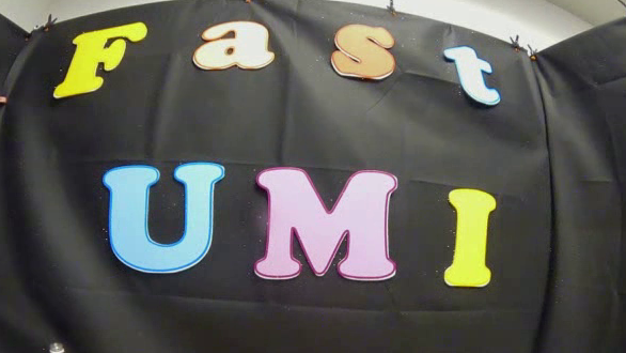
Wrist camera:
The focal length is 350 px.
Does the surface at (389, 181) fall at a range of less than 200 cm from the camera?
Yes
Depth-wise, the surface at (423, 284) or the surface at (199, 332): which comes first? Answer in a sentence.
The surface at (199, 332) is the nearer one.
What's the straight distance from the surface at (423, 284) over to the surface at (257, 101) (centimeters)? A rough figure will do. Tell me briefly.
Estimated: 70 cm.
